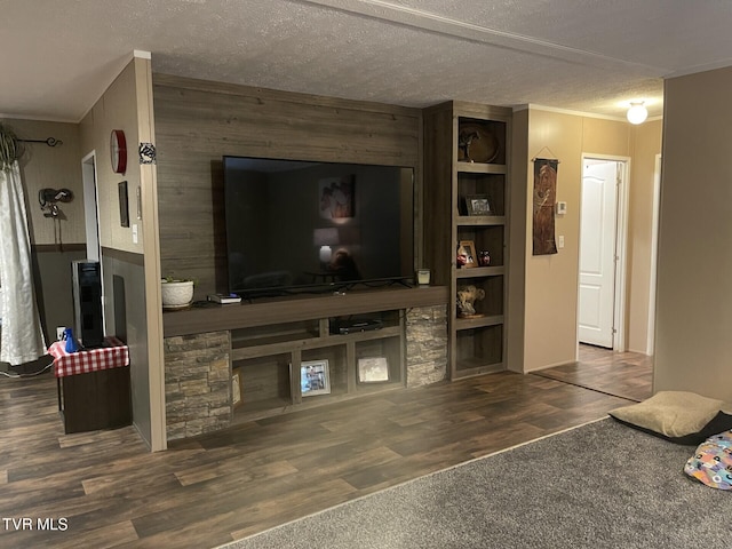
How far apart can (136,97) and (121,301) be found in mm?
1533

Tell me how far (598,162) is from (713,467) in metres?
3.79

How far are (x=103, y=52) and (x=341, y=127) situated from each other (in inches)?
74.9

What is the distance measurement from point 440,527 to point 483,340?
2.99 metres

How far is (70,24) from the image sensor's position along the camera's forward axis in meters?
2.76

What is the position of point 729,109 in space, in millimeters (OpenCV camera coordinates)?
(2398, -1091, 3699)

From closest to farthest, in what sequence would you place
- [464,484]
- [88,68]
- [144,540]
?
[144,540], [464,484], [88,68]

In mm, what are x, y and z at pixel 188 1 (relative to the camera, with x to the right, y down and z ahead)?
(-797, -1222, 2510)

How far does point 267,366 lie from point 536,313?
8.12ft

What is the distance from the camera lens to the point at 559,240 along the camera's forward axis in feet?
17.2

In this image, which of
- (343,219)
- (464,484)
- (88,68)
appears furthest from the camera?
(343,219)

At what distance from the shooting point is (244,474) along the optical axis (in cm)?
309

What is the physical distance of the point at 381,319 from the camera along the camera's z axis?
15.4ft

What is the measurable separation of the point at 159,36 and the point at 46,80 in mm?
1459

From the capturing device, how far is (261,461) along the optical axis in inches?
128

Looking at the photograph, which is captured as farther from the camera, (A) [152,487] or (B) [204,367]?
(B) [204,367]

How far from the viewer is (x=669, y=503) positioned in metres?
2.72

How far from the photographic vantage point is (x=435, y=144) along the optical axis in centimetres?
490

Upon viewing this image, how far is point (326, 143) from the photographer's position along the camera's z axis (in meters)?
4.54

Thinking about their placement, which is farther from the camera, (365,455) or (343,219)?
(343,219)

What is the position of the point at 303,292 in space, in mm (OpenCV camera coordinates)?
(-483, 137, 4336)

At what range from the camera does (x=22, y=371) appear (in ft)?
17.2

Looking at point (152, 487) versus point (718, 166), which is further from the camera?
point (718, 166)
